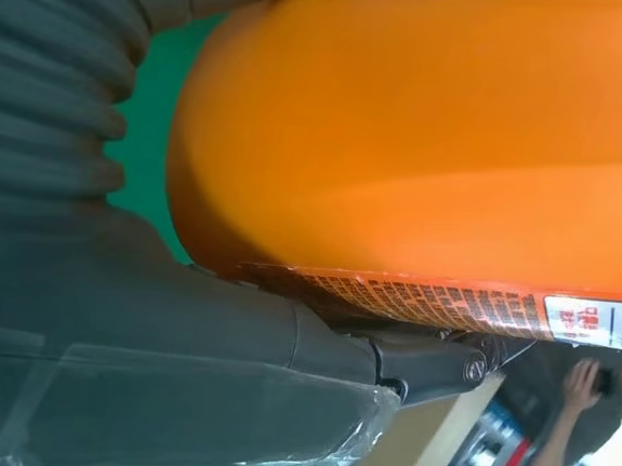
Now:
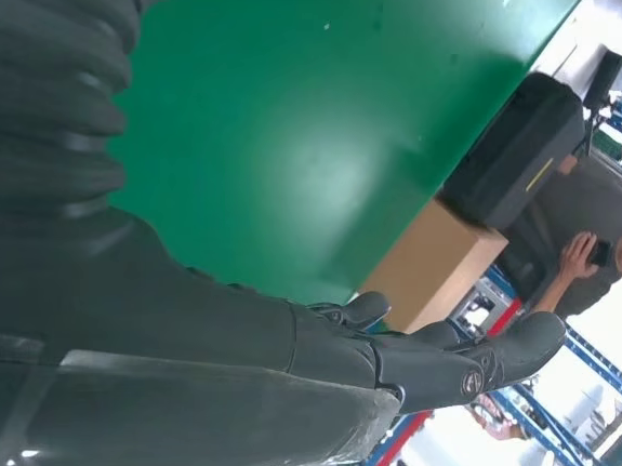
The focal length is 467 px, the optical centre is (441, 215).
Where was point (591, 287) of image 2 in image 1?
[601, 420]
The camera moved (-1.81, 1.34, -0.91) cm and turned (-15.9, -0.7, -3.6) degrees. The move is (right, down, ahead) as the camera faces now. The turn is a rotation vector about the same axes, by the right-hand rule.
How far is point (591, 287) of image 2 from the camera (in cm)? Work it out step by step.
Same point in image 1: (601, 420)
Lens distortion: small
With the camera's turn undone = (601, 420) rotated by (15.9, 0.7, 3.6) degrees = (586, 288)
Shift in x = 586 - 591 = -5 px, too small to triangulate
Depth: about 146.9 cm
